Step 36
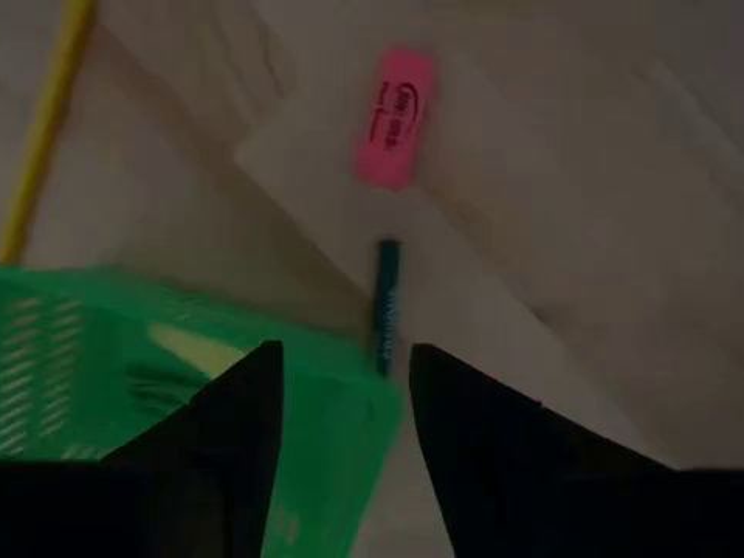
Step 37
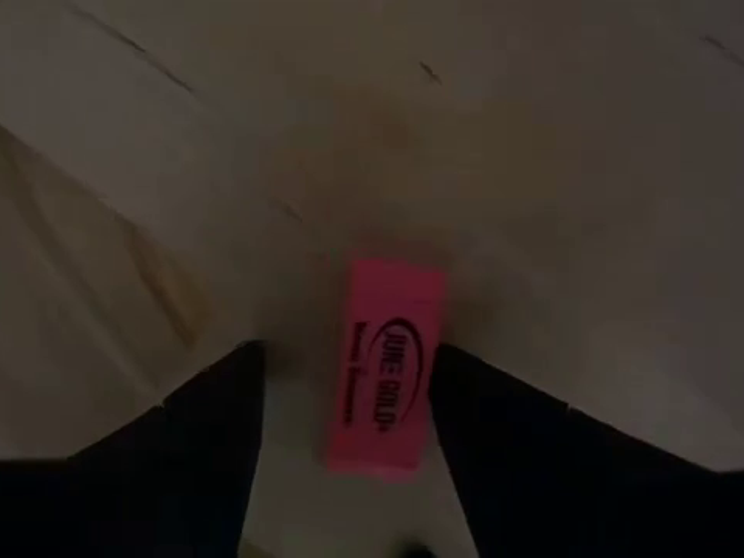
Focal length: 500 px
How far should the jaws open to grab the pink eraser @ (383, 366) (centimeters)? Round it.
Around 2 cm across.
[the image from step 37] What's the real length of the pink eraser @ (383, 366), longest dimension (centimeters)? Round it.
around 5 cm
